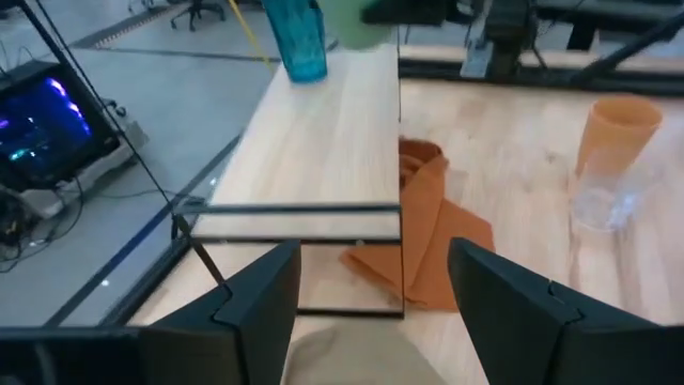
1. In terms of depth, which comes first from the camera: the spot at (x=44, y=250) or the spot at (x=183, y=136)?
It looks like the spot at (x=44, y=250) is nearer.
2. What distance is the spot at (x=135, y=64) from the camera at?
About 11.7 feet from the camera.
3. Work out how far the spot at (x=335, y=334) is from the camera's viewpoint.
Estimated at 1.3 feet.
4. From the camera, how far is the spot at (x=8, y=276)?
Estimated at 5.6 feet.
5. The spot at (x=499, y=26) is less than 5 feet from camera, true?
yes
